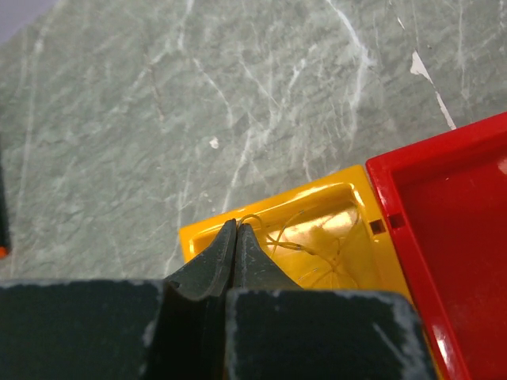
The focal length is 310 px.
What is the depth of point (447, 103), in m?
0.22
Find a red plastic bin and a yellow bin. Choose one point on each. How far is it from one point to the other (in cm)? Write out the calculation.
Red plastic bin: pixel (440, 186), depth ≈ 21.6 cm
Yellow bin: pixel (333, 245), depth ≈ 22.9 cm
Gap across the image ≈ 8.4 cm
Depth gap = 22.9 − 21.6 = 1.3 cm
Total distance = √(gap across the image² + depth gap²) = √(8.4² + 1.3²) = 8.5 cm
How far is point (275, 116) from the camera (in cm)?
26.9
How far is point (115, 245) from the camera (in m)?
0.32
